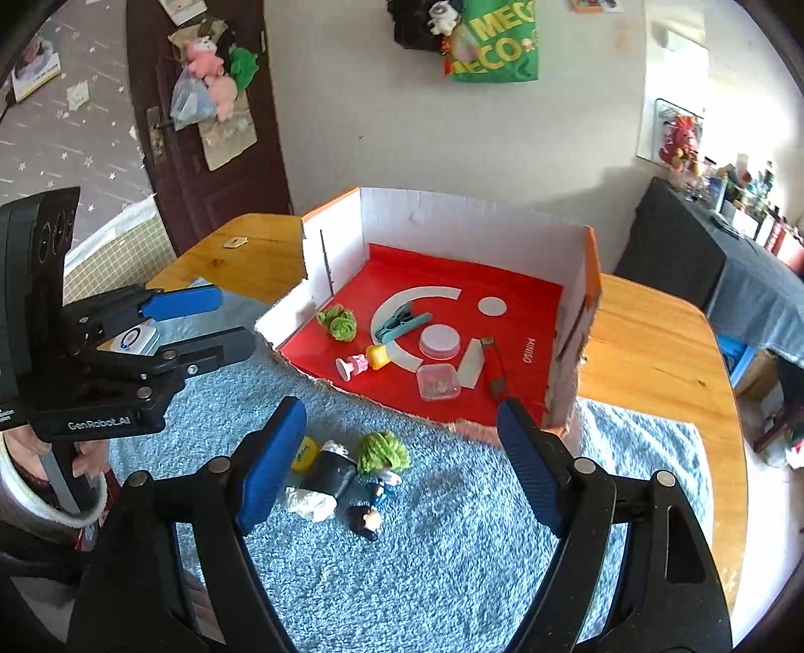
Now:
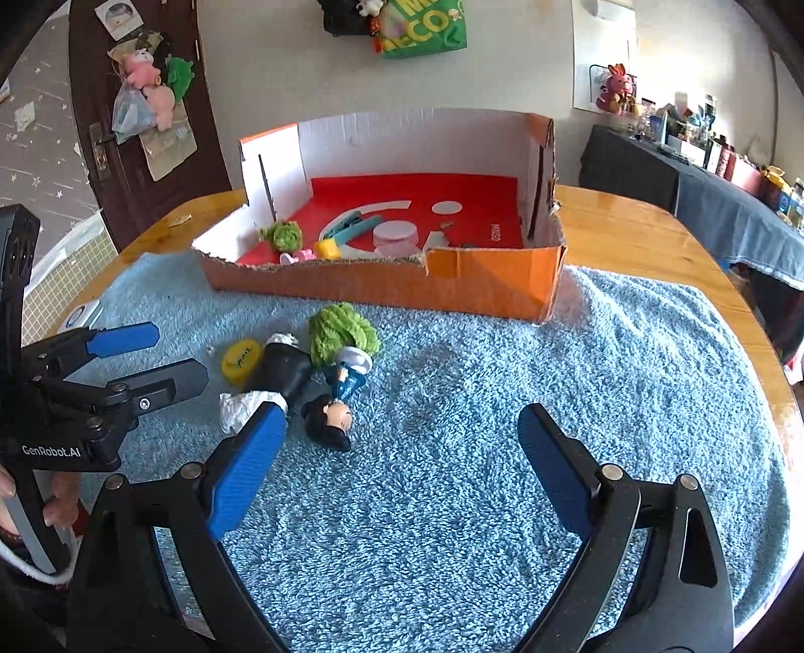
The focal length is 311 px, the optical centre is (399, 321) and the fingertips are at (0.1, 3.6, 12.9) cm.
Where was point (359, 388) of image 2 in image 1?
[389, 496]
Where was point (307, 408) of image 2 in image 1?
[351, 511]
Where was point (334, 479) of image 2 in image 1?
[363, 555]
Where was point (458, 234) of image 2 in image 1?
[495, 351]
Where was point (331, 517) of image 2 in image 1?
[357, 578]
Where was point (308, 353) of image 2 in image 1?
[355, 463]
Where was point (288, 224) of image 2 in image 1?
[344, 315]
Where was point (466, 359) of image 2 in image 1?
[469, 489]
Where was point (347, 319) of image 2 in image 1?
[388, 448]
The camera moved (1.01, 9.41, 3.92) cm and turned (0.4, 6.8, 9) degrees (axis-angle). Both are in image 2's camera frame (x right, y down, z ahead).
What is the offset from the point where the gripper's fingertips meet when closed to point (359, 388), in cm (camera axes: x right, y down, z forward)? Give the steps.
Match in image 1: (389, 496)
Lens distortion: too large to triangulate
Depth ~ 15.8 cm
Right of the camera = (x - centre x) * depth / focal length = (359 - 399) * 15.8 / 311 = -2.0 cm
Down from the camera = (y - centre y) * depth / focal length = (388 - 321) * 15.8 / 311 = 3.4 cm
Offset = (right, down, depth) - fingertips = (-2.0, 3.4, 15.8) - (0.1, 3.6, 12.9) = (-2.1, -0.2, 2.9) cm
Would the fingertips close on that exact spot? no
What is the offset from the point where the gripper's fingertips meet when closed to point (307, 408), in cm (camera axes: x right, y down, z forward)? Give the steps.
Match in image 1: (351, 511)
Lens distortion: too large to triangulate
Depth ~ 13.4 cm
Right of the camera ~ -4.2 cm
Down from the camera ~ 4.0 cm
Offset = (right, down, depth) - fingertips = (-4.2, 4.0, 13.4) - (0.1, 3.6, 12.9) = (-4.3, 0.4, 0.5) cm
Would the fingertips close on that exact spot? maybe
